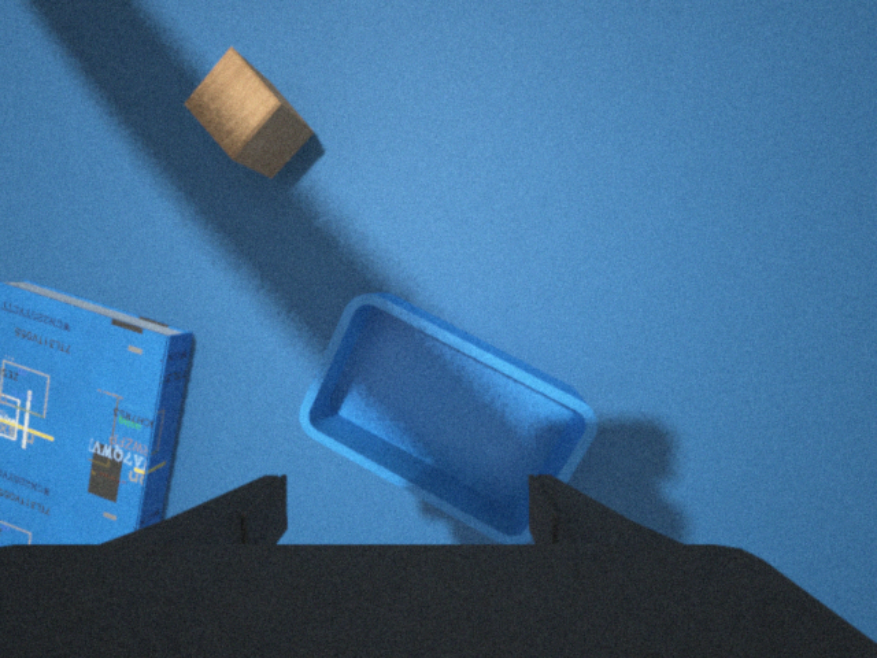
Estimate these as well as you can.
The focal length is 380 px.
With respect to the gripper tips, the lateral displacement of the surface at (540, 384) is six centimetres to the right.
The distance between the lens and the tray at (444, 414) is twenty-three centimetres.
In the eye-in-hand camera, the up/down gap between the gripper's aim and the block at (248, 115) is fifteen centimetres up.
Counting only the direction the gripper points, the book at (84, 416) is ahead of the jaw tips by fourteen centimetres.
The sideways and vertical offset from the gripper's axis to the surface at (110, 106) is twenty centimetres to the left and nineteen centimetres up.
Taken left-right from the claw, the tray at (444, 414) is located one centimetre to the right.
